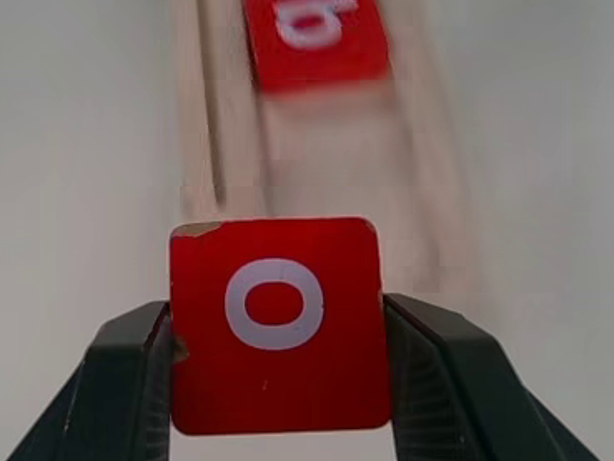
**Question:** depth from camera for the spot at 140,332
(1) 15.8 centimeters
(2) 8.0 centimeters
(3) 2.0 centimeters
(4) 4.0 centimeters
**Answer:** (2)

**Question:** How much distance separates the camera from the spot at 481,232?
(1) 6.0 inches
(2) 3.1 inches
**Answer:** (1)

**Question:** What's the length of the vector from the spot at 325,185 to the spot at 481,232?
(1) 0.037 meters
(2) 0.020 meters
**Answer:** (1)

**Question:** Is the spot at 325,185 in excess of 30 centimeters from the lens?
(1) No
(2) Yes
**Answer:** (1)

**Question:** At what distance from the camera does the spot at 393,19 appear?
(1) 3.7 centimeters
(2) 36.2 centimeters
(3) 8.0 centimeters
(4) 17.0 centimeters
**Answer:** (4)

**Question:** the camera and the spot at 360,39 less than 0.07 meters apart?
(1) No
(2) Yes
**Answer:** (1)

